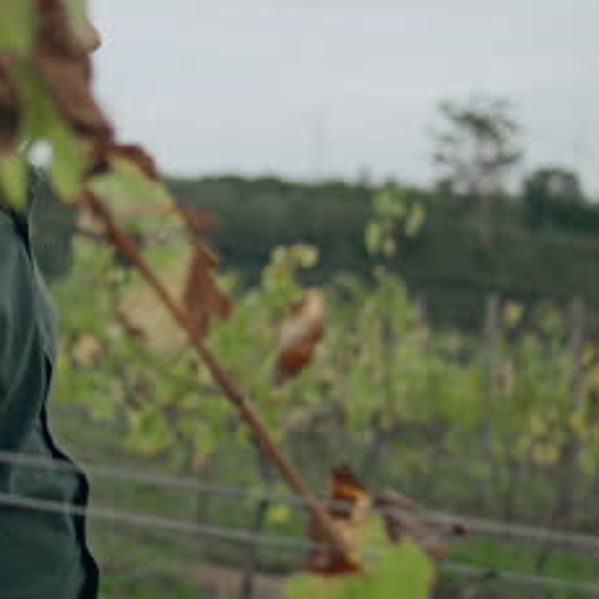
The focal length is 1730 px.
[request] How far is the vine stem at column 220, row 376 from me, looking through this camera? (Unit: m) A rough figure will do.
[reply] 1.07 meters
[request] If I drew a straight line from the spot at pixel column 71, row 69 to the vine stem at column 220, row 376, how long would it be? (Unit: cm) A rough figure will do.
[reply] 23 centimeters
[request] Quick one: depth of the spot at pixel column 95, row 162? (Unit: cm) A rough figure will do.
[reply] 101 centimeters
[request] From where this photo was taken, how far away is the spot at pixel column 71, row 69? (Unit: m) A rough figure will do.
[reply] 0.96 meters
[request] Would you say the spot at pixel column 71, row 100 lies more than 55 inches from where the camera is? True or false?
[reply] false
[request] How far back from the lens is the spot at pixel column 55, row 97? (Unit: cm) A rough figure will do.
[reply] 95 centimeters
